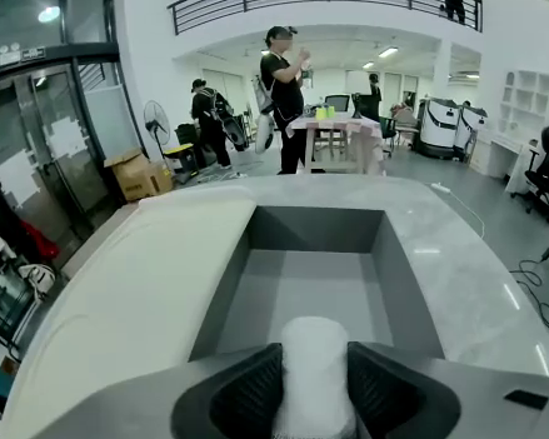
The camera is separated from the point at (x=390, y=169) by 7.5 feet.
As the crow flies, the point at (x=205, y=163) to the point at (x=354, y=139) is 10.0 feet.
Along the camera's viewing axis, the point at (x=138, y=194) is 8.8 feet out.
